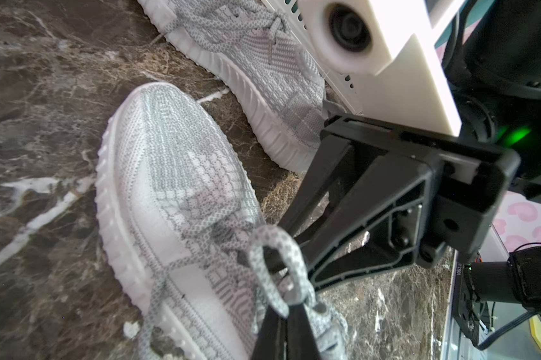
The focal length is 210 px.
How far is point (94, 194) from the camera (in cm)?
13.2
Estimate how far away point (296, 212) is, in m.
0.112
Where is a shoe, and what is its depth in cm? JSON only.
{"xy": [238, 39], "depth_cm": 16.2}
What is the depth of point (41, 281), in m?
0.110
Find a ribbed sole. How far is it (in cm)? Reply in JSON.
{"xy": [287, 152], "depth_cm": 19.8}
